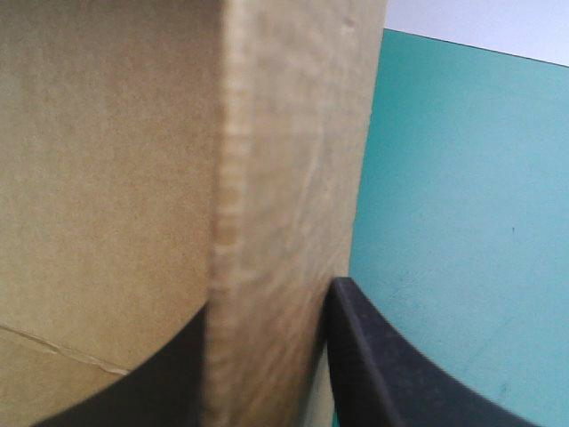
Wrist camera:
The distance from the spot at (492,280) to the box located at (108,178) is 37.0 centimetres.
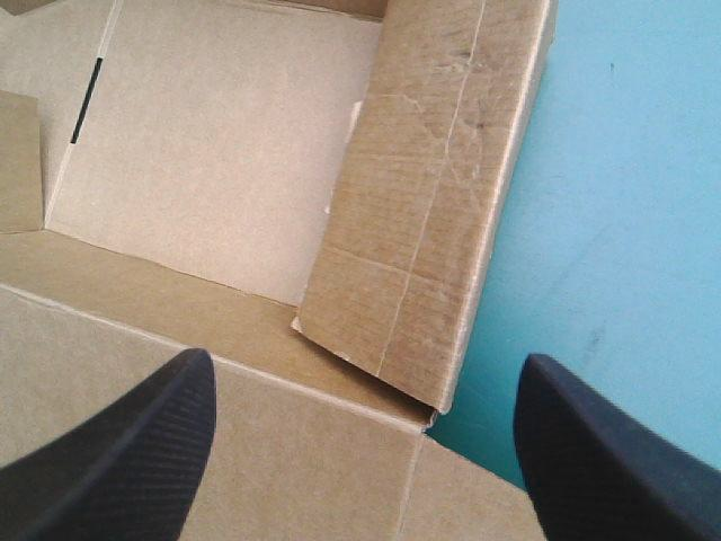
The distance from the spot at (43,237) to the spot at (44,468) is 31.2 centimetres.
